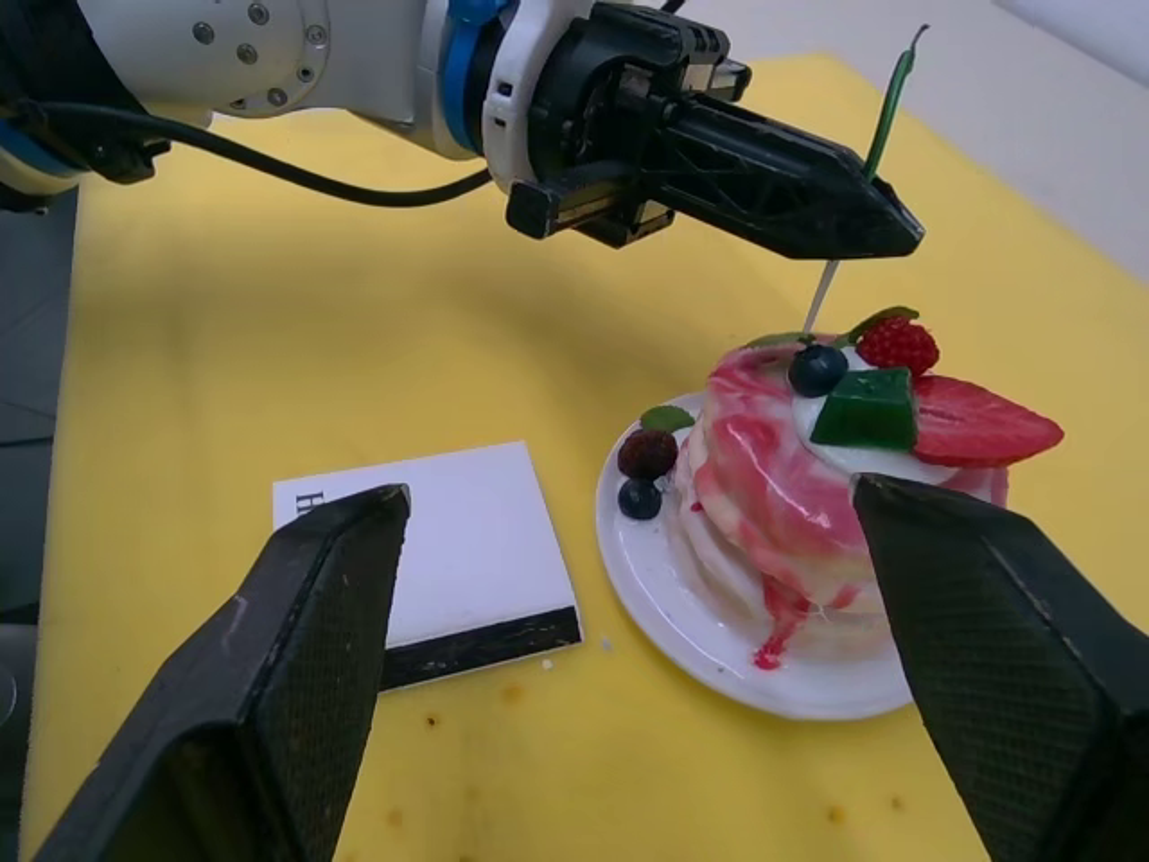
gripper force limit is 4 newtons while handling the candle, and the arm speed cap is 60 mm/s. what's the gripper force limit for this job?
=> the gripper force limit is 4 newtons.
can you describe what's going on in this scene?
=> a robot arm with a black gripper is holding a thin green and white candle over a fruit-topped dessert on a white plate. the plate sits on a yellow surface next to a white card with a black stripe along one edge. two dark gripper fingers poke in from the bottom of the view.
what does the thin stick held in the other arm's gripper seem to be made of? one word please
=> wax
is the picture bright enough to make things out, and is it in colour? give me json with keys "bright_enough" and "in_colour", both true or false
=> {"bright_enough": true, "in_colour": true}
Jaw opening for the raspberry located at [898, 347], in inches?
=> 0.7 inches
